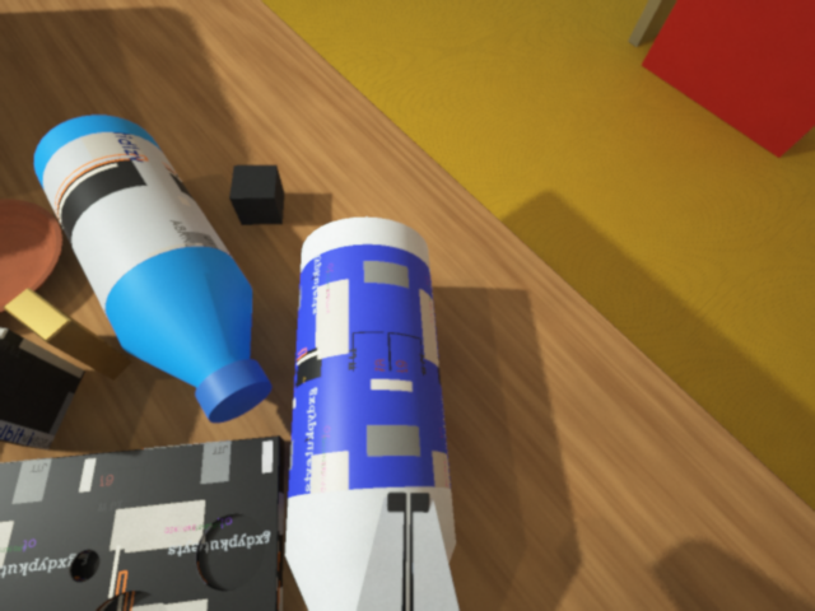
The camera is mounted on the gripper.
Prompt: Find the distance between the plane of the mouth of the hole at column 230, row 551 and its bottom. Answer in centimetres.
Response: About 0.4 cm

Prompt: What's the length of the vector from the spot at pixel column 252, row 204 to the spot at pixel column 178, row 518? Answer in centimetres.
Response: About 16.9 cm

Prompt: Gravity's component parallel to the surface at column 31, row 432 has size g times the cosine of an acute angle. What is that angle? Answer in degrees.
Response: About 0°

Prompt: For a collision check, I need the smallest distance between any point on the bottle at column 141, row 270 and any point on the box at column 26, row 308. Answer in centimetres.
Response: About 0.8 cm

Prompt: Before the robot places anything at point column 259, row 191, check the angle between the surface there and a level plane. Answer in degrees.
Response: About 2°

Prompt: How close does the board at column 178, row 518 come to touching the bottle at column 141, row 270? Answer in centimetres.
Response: About 1.1 cm

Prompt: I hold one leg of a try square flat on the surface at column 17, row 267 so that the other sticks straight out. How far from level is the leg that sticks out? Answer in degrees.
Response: About 90°

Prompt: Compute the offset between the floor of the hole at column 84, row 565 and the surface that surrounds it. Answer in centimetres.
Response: About 0.8 cm

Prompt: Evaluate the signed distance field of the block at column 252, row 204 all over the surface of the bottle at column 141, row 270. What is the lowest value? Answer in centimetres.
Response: About 1.8 cm

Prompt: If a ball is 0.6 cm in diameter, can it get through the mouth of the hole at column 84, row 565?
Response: Yes

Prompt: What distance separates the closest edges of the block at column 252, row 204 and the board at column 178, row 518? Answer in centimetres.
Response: About 13.5 cm

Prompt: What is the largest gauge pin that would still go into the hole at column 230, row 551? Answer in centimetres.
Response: About 2.9 cm

